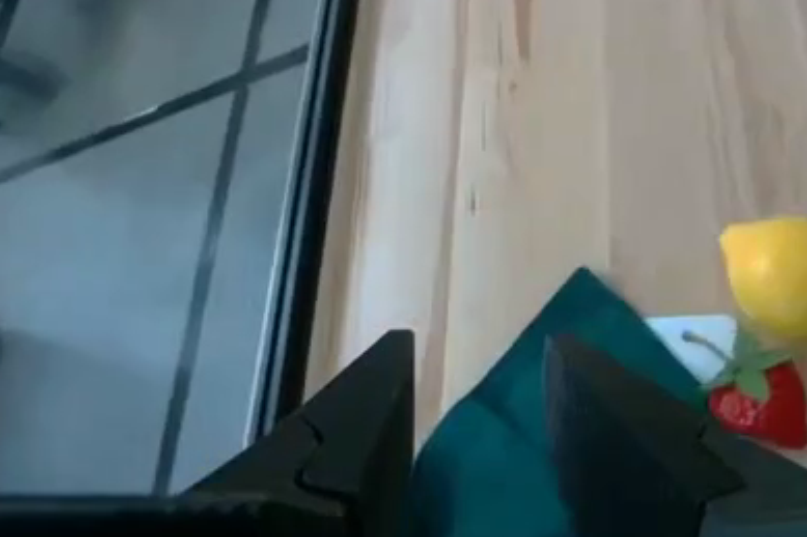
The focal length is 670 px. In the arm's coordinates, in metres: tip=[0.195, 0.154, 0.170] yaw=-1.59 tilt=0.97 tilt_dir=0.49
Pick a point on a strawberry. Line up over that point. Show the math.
Strawberry: at (764, 403)
Going straight down, the gripper lands at: (756, 485)
Error right in the image ≈ 0.012 m
Error up in the image ≈ 0.025 m
Image right, in the arm's axes = (cos(yaw), sin(yaw)) = (cos(-1.59), sin(-1.59)) = (-0.019, -1.000)
Image up, in the arm's axes = (-sin(yaw), cos(yaw)) = (1.000, -0.019)
Move = error right × image right + error up × image up = 0.012 × (-0.019, -1.000) + 0.025 × (1.000, -0.019) = (0.025, -0.012) m
Goal = tip + move = (0.195, 0.154) + (0.025, -0.012) = (0.220, 0.142) m
Length of the move = √(0.025² + (-0.012)²) = 0.028 m
Lined up already (within 0.02 m)? 0.028 ≥ 0.02, so no
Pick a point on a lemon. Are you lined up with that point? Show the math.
Lemon: at (799, 276)
Going straight down, the gripper lands at: (756, 485)
Error right in the image ≈ 0.034 m
Error up in the image ≈ 0.064 m
Image right, in the arm's axes = (cos(yaw), sin(yaw)) = (cos(-1.59), sin(-1.59)) = (-0.019, -1.000)
Image up, in the arm's axes = (-sin(yaw), cos(yaw)) = (1.000, -0.019)
Move = error right × image right + error up × image up = 0.034 × (-0.019, -1.000) + 0.064 × (1.000, -0.019) = (0.063, -0.035) m
Goal = tip + move = (0.195, 0.154) + (0.063, -0.035) = (0.258, 0.119) m
Length of the move = √(0.063² + (-0.035)²) = 0.072 m
Lined up (within 0.02 m)? 0.072 ≥ 0.02, so no
